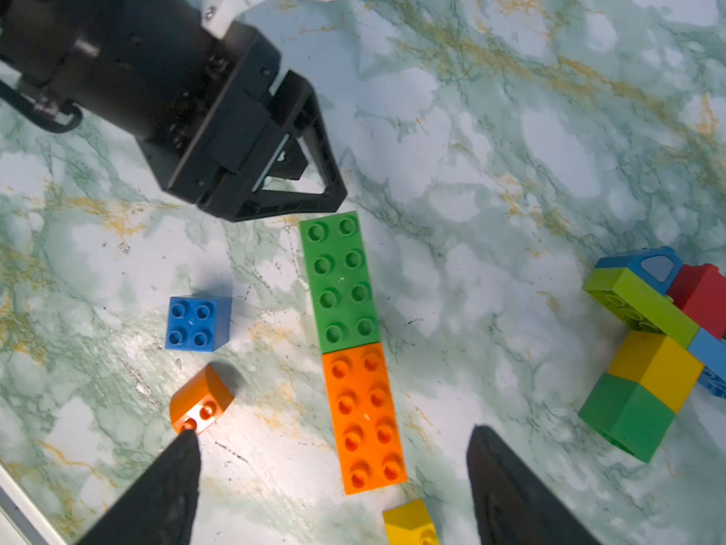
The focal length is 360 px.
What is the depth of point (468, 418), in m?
0.273
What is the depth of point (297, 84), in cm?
15.6
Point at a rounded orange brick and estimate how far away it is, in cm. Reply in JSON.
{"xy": [203, 400], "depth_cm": 24.0}
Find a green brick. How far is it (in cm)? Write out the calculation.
Pixel: (338, 280)
Opposite edges: (309, 287), (369, 276)
Size in the image = √((369 − 309)² + (287 − 276)²) = 61 px
Real size ≈ 3.2 cm
Depth = focal length × real size / size in the image = 360 × 3.2 / 61 = 18.9 cm
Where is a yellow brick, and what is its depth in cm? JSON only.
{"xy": [410, 536], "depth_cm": 23.6}
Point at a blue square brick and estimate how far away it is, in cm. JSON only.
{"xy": [198, 323], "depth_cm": 23.8}
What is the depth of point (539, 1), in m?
0.311
